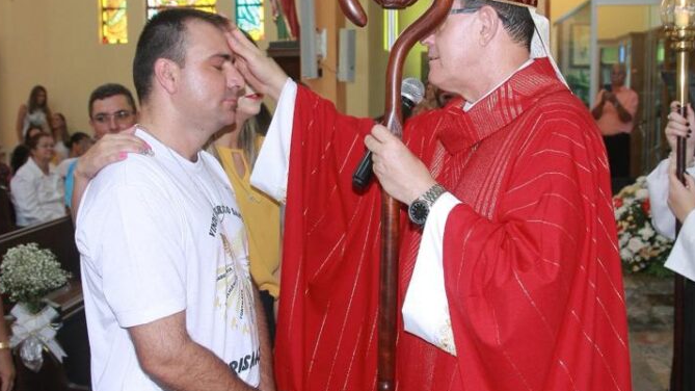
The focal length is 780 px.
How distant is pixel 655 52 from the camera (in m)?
8.67

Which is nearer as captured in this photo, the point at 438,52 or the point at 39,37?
the point at 438,52

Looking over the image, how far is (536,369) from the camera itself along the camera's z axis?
1461 mm

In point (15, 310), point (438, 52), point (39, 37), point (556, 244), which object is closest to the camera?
point (556, 244)

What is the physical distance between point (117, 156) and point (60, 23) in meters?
11.2

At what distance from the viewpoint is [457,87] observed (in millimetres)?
1762

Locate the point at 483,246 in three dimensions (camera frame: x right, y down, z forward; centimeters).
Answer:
(25, 10, 145)

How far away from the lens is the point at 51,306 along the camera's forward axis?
2947 millimetres

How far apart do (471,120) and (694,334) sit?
124 centimetres

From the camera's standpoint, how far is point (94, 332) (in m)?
1.62

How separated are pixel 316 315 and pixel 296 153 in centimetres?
42

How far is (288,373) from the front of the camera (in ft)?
6.25

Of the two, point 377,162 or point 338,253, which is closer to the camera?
point 377,162

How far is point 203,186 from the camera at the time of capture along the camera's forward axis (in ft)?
5.48

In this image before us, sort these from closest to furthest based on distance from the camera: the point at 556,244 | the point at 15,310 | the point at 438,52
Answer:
the point at 556,244 → the point at 438,52 → the point at 15,310

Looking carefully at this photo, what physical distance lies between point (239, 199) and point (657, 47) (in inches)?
285

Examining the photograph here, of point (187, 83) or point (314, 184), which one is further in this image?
point (314, 184)

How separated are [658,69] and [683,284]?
22.0 feet

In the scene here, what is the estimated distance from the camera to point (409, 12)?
11045 mm

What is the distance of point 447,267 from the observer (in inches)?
58.2

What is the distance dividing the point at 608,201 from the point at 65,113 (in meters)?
11.5

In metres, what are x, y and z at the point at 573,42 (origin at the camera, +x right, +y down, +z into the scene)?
(2.89, -1.96, 9.90)

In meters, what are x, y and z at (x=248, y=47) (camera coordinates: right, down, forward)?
(-0.23, -0.34, 1.79)
